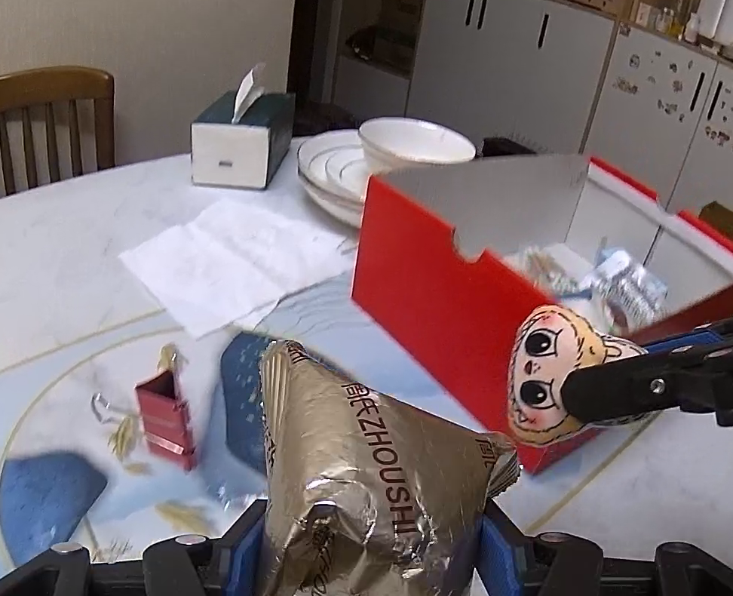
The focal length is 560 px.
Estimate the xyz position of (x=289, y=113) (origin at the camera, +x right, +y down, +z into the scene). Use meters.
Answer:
(-0.092, -0.226, 0.660)

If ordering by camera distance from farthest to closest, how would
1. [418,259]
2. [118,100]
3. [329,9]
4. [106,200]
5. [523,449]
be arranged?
1. [329,9]
2. [118,100]
3. [106,200]
4. [418,259]
5. [523,449]

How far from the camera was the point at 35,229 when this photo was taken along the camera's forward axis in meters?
0.494

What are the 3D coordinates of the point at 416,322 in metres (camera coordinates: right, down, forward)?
(0.035, 0.017, 0.393)

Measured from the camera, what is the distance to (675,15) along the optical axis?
1.759 m

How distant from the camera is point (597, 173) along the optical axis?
536mm

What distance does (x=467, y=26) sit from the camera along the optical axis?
2.321 metres

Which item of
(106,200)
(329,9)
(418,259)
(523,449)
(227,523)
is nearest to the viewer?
(227,523)

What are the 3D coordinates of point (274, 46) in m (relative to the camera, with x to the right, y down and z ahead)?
(-0.232, -0.653, 1.342)

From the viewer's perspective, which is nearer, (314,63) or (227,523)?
(227,523)

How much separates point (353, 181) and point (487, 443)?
0.452 m

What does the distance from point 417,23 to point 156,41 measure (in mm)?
1775

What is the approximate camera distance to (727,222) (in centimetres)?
157.0

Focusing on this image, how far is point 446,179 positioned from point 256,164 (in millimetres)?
233

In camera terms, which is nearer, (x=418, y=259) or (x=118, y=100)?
(x=418, y=259)

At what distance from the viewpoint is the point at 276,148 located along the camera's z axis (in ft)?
2.019

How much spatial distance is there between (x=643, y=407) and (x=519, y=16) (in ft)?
7.750

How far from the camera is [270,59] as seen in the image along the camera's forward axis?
1356 mm

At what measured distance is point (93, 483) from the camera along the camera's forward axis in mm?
281

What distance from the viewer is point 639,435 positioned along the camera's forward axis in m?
0.370

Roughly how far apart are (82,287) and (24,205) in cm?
19.8

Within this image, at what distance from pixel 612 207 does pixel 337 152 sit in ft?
0.963

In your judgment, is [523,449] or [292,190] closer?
[523,449]
